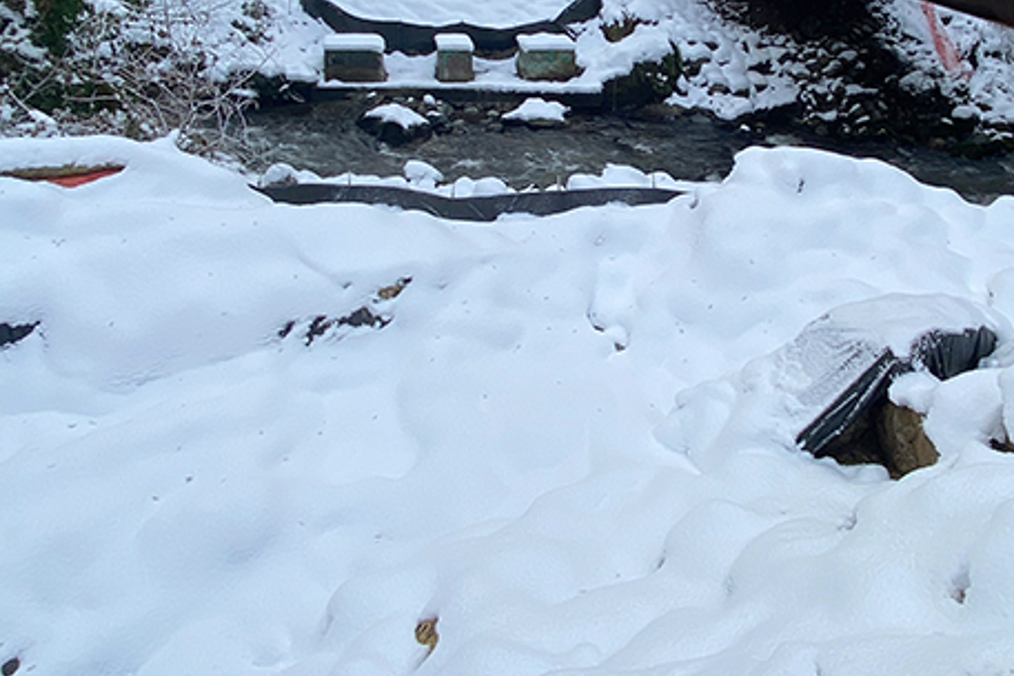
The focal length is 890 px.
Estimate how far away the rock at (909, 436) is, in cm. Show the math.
Opposite edges: (889, 402), (916, 471)
True span ~ 30.4 cm
Span in the image = sqrt((916 - 889)**2 + (471 - 402)**2) = 74 px
Depth = focal length * true span / span in the image = 890 * 30.4 / 74 = 365.6 cm
